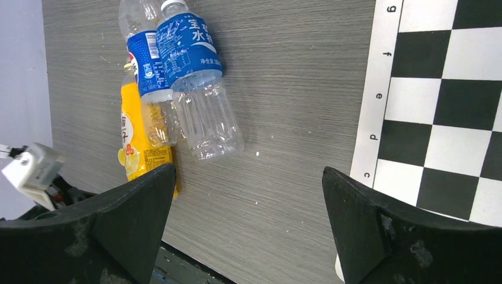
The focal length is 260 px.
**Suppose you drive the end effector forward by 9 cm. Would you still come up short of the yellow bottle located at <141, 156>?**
yes

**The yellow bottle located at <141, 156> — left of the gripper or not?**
yes

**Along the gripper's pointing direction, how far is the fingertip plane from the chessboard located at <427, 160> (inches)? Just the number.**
1.7

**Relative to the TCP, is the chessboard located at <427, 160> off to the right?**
yes

